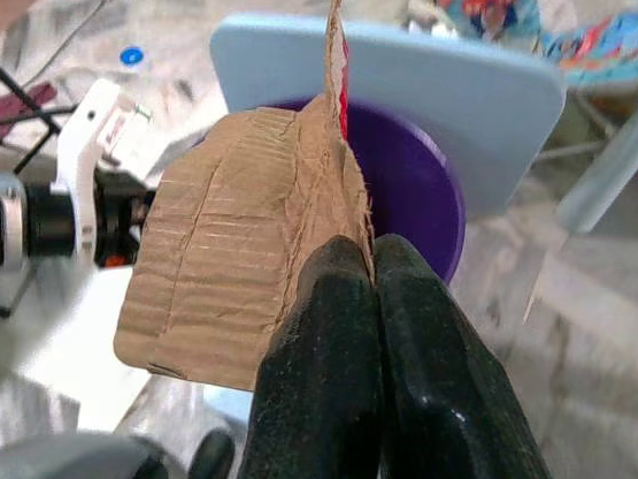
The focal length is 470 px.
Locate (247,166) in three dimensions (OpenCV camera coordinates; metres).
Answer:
(-0.026, -0.027, 0.171)

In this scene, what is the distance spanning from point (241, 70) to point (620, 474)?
90.9cm

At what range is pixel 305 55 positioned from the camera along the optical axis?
0.479 meters

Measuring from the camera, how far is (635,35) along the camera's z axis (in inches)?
34.55

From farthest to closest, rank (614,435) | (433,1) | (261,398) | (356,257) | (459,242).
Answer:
(433,1)
(614,435)
(459,242)
(356,257)
(261,398)

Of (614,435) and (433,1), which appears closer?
(614,435)

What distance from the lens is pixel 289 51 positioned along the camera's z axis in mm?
482

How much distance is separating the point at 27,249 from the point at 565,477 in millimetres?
917

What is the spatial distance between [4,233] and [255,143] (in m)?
0.187

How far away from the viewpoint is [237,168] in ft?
0.563

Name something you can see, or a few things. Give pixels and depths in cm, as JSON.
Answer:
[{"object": "bin", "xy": [414, 175], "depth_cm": 47.0}, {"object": "cardboard", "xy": [241, 255], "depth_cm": 15.1}]

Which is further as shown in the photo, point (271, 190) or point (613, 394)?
point (613, 394)

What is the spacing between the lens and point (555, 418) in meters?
0.866

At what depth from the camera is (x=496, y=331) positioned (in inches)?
37.21

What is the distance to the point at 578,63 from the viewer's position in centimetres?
89.4

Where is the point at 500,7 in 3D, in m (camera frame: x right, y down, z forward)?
(0.464, -0.593, 1.174)

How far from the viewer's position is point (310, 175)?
0.511 ft

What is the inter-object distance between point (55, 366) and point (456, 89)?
988 millimetres
